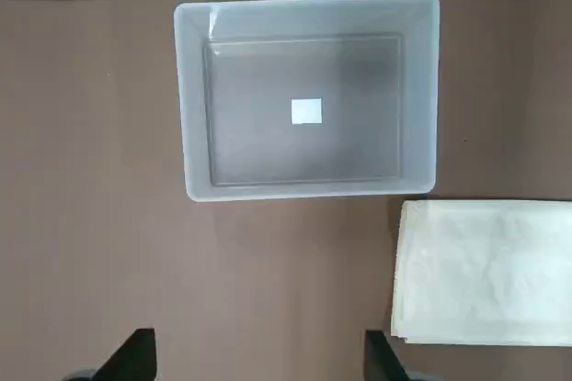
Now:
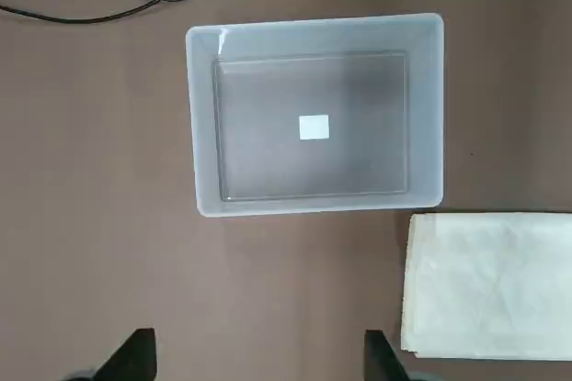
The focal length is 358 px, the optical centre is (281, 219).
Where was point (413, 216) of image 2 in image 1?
[405, 202]
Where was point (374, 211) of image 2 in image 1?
[367, 197]
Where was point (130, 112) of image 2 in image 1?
[117, 93]
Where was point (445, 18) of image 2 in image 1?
[441, 1]
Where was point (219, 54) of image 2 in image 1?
[210, 34]
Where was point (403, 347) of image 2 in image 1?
[393, 333]
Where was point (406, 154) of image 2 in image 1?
[399, 140]
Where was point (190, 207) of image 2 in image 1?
[180, 193]
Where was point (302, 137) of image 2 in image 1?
[294, 121]
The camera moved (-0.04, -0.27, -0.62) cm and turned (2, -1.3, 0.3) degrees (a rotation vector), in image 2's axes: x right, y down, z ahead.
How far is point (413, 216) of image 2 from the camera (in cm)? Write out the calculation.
In image 1: (405, 202)
Lens distortion: small
With the camera's turn undone = (405, 202) rotated by (-2, 1.3, -0.3) degrees = (414, 214)
Shift in y = 214 - 216 = -2 px, too small to triangulate
Depth ≈ 56.8 cm
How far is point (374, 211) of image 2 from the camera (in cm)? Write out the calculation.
In image 1: (367, 197)
Lens distortion: small
With the camera's turn undone = (367, 197) rotated by (-2, 1.3, -0.3) degrees = (375, 209)
Shift in y = 209 - 211 = -2 px, too small to triangulate
Depth ≈ 57.2 cm
